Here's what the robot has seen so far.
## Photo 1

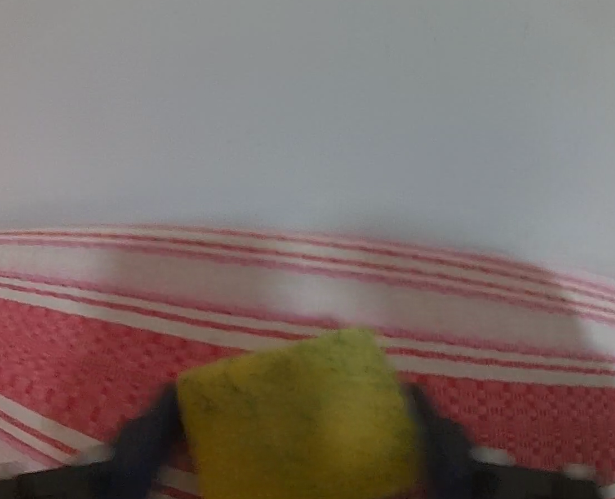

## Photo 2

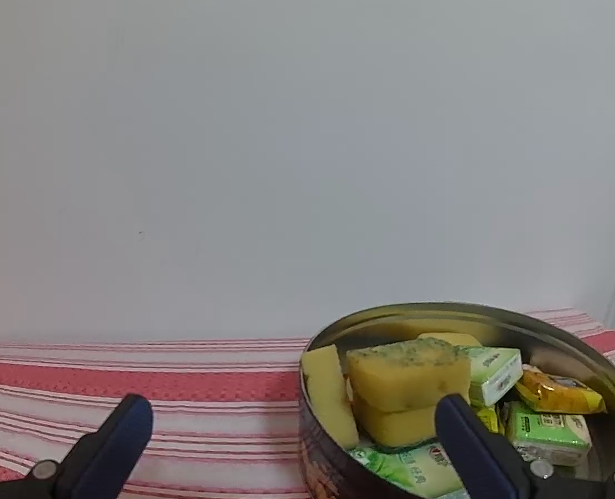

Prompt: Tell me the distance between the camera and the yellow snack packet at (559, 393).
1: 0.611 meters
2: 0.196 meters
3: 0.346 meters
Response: 2

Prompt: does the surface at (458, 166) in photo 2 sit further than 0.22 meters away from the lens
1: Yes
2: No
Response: 1

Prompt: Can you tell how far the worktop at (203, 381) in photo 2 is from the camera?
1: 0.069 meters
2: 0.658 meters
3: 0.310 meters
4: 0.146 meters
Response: 3

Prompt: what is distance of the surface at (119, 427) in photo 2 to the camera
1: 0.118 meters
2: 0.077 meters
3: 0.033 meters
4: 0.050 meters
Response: 2

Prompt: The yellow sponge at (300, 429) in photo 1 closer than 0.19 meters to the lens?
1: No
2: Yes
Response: 2

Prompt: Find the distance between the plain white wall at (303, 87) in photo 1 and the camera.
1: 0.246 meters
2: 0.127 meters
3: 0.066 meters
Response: 2

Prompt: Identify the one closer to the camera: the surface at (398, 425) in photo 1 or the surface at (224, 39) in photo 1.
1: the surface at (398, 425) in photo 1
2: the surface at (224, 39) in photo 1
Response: 1

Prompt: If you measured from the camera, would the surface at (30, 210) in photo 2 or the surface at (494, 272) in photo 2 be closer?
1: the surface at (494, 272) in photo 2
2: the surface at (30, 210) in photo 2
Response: 2

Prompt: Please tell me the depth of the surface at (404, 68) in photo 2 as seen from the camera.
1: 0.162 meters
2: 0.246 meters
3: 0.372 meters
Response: 3

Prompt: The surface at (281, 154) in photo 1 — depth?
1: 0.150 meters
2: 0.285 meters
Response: 1

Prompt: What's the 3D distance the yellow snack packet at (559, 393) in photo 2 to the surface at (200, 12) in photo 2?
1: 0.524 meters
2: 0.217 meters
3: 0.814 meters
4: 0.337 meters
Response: 1

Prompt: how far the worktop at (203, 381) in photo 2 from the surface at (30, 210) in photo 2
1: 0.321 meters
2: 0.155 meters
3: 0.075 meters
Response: 1

